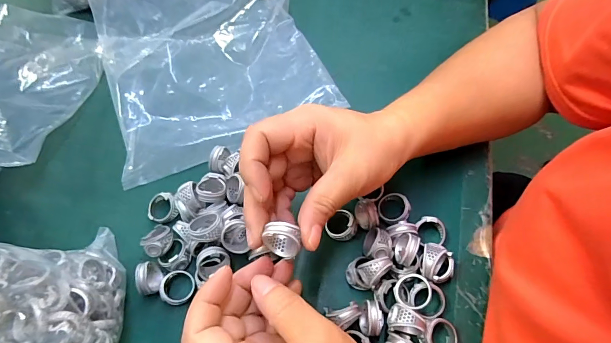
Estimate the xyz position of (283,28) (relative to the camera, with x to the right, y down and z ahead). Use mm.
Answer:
(-24, -156, 394)

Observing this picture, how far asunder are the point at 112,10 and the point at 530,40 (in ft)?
1.266

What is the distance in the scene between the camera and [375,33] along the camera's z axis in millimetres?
404

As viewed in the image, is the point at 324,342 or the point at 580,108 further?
the point at 580,108

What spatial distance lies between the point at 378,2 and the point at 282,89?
0.168m

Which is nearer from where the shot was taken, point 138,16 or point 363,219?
point 363,219

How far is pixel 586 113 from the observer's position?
25.5 cm

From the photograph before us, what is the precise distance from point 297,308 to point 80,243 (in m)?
0.215

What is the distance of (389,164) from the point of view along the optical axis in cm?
23.8

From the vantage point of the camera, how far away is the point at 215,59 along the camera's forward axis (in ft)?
1.197

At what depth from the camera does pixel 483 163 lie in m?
0.324

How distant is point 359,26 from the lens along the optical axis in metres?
0.411

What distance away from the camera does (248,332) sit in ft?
0.697

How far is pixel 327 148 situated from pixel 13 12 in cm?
39.1

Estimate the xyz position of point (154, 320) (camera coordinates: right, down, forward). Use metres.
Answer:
(-0.113, 0.111, 0.269)

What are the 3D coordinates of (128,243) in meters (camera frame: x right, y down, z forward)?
(-0.148, 0.061, 0.302)

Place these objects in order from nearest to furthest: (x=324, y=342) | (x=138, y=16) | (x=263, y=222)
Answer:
1. (x=324, y=342)
2. (x=263, y=222)
3. (x=138, y=16)

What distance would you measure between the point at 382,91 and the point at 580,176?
0.629 feet

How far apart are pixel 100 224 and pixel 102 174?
48 millimetres

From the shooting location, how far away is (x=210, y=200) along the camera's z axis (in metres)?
0.289

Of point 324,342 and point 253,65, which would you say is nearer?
point 324,342

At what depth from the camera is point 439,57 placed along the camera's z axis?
1.244ft

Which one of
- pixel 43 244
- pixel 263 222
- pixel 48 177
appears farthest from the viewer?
pixel 48 177
